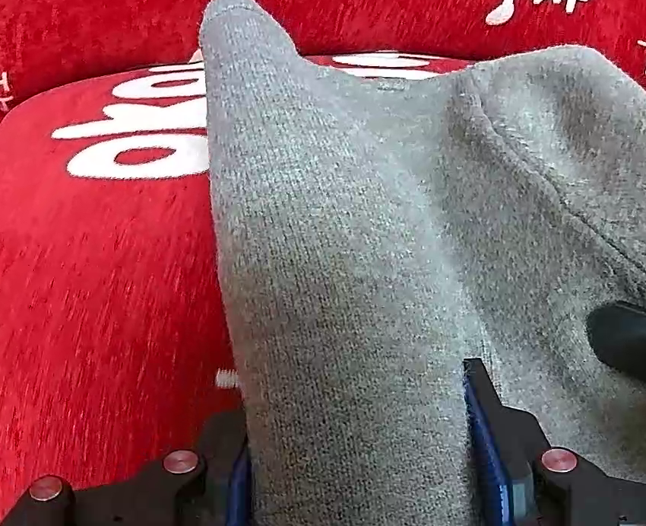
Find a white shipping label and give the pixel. I can't find the white shipping label in this picture.
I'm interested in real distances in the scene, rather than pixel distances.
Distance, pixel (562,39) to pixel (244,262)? Around 52.9 cm, point to point.
